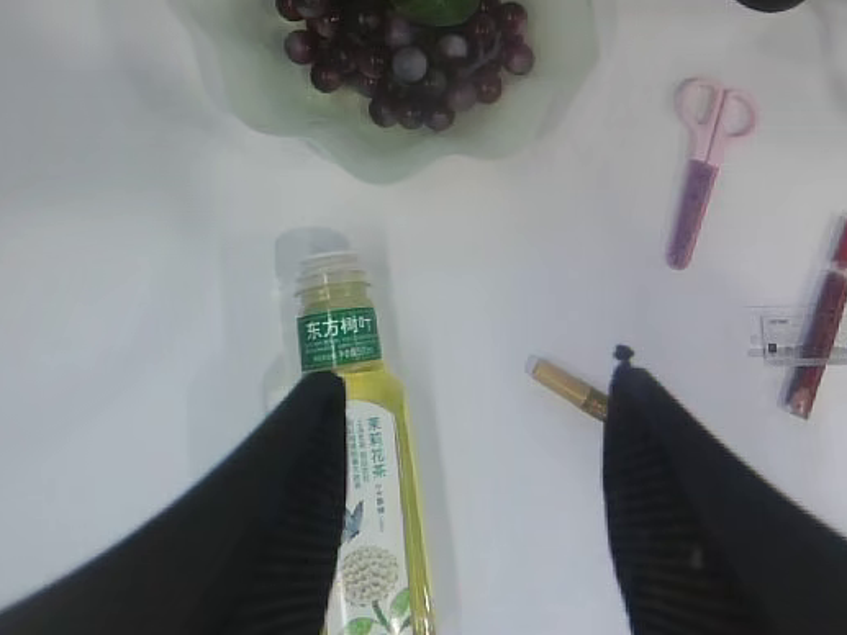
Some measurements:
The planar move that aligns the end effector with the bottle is 4 cm left and 22 cm down.
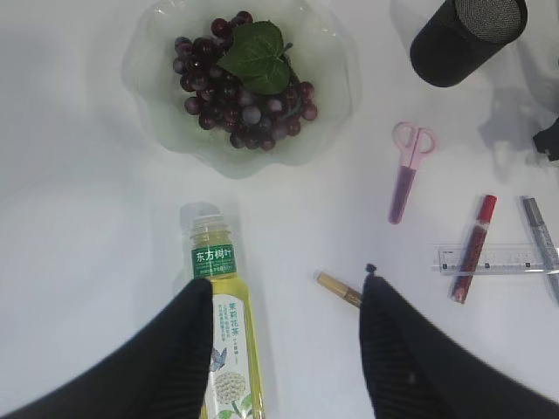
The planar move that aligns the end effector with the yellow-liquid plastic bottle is 4 cm left and 22 cm down.
